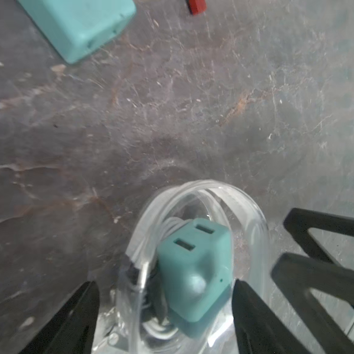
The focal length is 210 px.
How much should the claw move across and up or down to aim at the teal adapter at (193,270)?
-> Right 0.6 in / up 0.2 in
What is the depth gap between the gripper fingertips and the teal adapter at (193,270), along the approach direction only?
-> 0.3 in
